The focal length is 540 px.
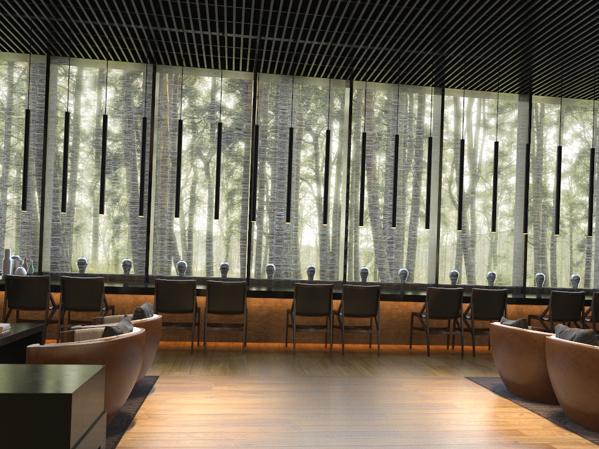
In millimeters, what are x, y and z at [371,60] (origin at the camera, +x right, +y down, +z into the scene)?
(1026, -2346, 7810)

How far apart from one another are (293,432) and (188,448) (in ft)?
2.25

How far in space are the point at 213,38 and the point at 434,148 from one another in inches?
152

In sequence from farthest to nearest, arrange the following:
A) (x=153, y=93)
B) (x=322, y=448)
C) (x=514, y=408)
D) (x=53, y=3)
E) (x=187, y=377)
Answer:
1. (x=153, y=93)
2. (x=53, y=3)
3. (x=187, y=377)
4. (x=514, y=408)
5. (x=322, y=448)

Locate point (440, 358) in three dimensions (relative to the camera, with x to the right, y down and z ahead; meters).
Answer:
(1.65, 1.57, 6.17)

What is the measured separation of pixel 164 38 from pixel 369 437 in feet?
19.5

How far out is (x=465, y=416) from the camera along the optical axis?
380cm

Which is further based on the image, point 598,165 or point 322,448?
point 598,165

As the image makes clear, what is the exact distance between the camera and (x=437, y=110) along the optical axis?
884 cm

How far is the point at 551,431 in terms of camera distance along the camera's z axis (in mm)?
3506

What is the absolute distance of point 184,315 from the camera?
22.3 feet

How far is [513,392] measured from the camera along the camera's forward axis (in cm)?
450

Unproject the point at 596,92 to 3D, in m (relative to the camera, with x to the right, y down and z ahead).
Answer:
(4.76, -2.10, 8.68)

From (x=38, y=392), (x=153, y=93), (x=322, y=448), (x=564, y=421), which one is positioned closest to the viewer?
(x=38, y=392)

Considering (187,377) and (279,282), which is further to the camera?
(279,282)

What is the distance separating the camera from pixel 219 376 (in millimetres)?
4844

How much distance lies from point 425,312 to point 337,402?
3105 mm

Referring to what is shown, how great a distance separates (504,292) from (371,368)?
218cm

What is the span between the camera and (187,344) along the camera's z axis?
259 inches

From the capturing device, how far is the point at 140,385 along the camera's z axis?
4.36 metres

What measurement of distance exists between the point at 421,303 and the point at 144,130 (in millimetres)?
4269

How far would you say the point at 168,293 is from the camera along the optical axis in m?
6.04

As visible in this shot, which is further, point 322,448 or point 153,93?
point 153,93
